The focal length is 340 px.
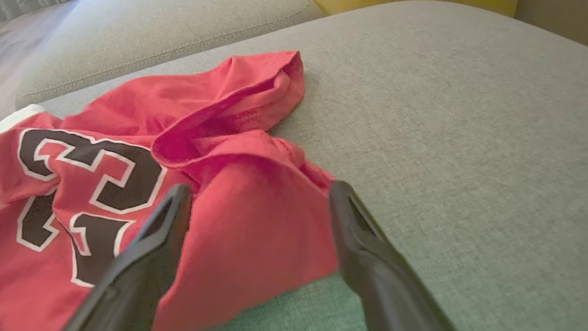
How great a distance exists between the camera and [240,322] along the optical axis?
138 millimetres

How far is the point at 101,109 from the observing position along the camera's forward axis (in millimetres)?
218

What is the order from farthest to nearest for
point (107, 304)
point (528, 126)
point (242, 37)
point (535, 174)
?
1. point (242, 37)
2. point (528, 126)
3. point (535, 174)
4. point (107, 304)

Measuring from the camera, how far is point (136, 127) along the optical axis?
0.688 ft

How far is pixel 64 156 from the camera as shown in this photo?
15.9 centimetres

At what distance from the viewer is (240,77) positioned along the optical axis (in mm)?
227

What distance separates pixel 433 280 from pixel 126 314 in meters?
0.120

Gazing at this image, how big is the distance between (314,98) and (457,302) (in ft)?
0.527

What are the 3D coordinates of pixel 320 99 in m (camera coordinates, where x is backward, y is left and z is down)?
(-0.248, -0.019, -0.048)

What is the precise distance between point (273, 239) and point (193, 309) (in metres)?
0.040

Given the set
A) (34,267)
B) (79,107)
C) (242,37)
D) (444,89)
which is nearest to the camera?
(34,267)

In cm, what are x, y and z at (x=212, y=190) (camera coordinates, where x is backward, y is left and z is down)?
(-12.6, 3.1, 0.9)

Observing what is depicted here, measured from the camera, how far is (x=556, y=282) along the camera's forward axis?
13.9cm

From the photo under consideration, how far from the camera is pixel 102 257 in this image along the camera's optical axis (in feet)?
0.470

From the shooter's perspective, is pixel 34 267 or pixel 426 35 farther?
pixel 426 35

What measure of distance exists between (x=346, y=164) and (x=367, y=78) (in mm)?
99

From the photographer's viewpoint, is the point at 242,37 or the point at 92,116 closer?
the point at 92,116

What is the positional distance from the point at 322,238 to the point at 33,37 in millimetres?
2798

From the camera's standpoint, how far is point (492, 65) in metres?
0.260

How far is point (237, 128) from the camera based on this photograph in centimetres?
20.1

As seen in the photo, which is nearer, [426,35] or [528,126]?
[528,126]

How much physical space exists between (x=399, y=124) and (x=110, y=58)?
485mm

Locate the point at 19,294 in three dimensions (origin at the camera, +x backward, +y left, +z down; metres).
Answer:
(-0.142, 0.129, 0.061)
